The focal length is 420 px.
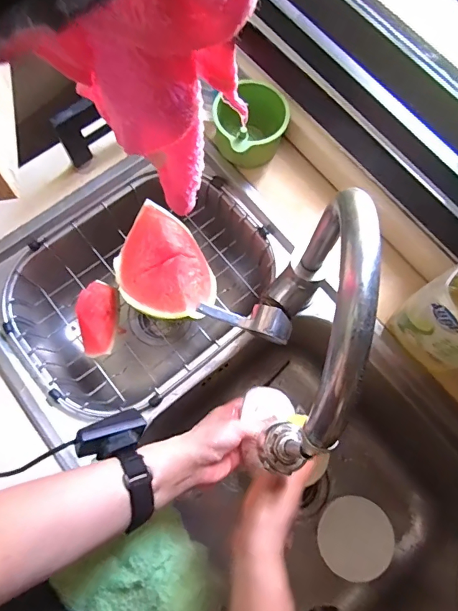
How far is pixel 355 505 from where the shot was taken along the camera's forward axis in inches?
24.80

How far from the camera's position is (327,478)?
0.705 metres

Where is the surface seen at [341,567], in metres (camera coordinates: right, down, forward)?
(0.161, 0.373, 0.601)

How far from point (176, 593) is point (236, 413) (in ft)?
0.663

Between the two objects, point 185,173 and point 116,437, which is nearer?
point 185,173

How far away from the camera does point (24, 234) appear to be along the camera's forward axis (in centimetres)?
59.8

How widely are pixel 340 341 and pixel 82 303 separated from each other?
0.407 m

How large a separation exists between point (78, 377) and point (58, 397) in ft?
0.250

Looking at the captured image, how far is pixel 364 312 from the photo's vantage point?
240mm

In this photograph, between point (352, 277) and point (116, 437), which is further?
point (116, 437)

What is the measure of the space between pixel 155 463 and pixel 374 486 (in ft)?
1.399

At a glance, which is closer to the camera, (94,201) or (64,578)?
(64,578)

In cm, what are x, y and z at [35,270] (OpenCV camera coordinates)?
(-28.5, -5.2, 62.2)

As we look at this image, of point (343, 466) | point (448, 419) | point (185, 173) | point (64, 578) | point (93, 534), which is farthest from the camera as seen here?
point (343, 466)

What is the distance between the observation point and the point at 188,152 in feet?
0.629

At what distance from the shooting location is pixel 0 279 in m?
0.582

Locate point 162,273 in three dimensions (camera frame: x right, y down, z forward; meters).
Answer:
(-0.087, -0.042, 0.554)

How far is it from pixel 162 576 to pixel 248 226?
0.451 m

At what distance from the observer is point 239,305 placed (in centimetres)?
65.0

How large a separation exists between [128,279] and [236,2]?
48.1 cm

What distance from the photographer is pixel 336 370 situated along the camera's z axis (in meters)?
0.249

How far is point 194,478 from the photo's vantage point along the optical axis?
17.38 inches

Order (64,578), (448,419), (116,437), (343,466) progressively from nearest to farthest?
(116,437), (64,578), (448,419), (343,466)
